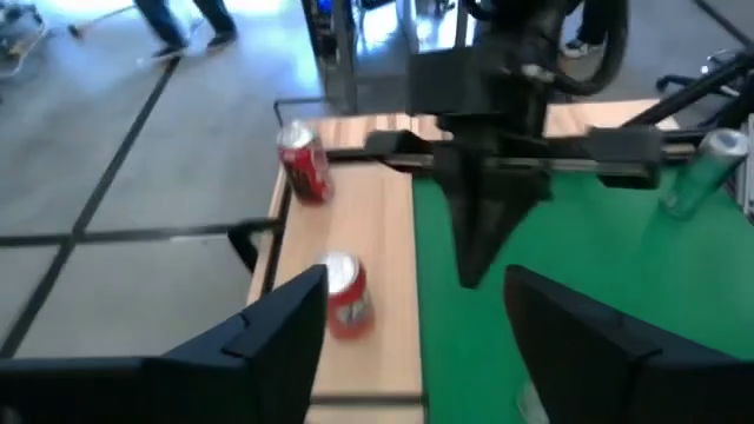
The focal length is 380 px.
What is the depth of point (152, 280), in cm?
160.0
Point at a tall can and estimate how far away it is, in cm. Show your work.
Pixel: (723, 147)
Edge pixels: (692, 160), (720, 185)
Apparent size = sqrt((720 - 692)^2 + (185 - 160)^2) = 38 px
Physical size ≈ 5.1 cm
Distance = focal length * physical size / apparent size = 380 * 5.1 / 38 = 51.0 cm
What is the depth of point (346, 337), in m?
0.474
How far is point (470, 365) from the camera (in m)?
0.487
